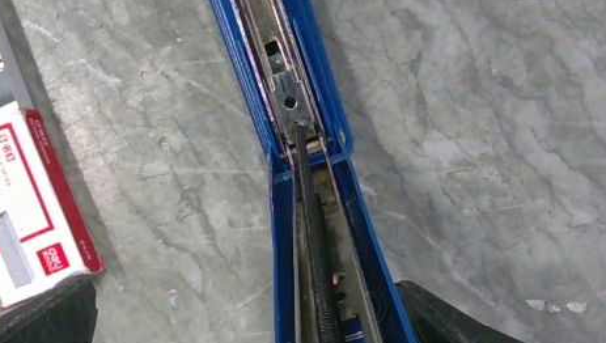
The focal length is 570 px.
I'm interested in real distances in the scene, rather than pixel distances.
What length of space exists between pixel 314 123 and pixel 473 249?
0.259ft

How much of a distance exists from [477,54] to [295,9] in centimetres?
6.7

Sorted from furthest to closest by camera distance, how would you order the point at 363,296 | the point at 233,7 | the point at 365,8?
the point at 365,8, the point at 233,7, the point at 363,296

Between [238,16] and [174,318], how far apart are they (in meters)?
0.12

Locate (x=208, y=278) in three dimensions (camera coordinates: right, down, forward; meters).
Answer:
(-0.037, 0.042, 0.217)

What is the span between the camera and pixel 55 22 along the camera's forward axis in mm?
221

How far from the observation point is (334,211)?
13.5 centimetres

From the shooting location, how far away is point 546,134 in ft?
0.69

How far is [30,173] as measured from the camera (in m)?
0.20

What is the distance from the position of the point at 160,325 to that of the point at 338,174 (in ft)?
0.37

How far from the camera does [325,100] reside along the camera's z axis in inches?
7.79

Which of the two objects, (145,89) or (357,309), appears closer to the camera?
(357,309)

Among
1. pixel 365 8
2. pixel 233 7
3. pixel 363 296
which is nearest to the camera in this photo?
pixel 363 296

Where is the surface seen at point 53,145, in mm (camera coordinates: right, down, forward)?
(-99, -10, 220)

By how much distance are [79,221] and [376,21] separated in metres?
0.13

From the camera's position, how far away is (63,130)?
22.0 centimetres

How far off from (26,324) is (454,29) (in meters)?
0.17

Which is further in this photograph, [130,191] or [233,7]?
[130,191]

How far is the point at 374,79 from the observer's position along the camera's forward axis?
0.21 m

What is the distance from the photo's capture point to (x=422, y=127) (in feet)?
0.70

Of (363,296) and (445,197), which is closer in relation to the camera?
(363,296)

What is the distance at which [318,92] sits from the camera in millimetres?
191

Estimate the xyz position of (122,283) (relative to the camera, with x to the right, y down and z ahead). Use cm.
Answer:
(-7.2, 4.4, 21.8)
